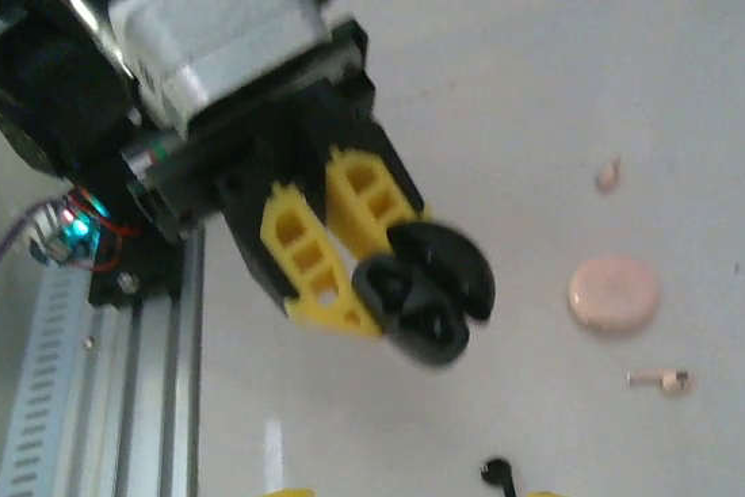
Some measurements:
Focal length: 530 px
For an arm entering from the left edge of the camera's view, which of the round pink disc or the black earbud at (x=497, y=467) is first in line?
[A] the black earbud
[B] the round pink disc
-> A
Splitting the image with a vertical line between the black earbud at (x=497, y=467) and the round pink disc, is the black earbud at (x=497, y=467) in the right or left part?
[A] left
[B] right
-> A
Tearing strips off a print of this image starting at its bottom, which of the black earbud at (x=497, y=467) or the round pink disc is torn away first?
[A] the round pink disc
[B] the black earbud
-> B
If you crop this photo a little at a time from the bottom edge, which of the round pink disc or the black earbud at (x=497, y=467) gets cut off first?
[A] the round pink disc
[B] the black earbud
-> B
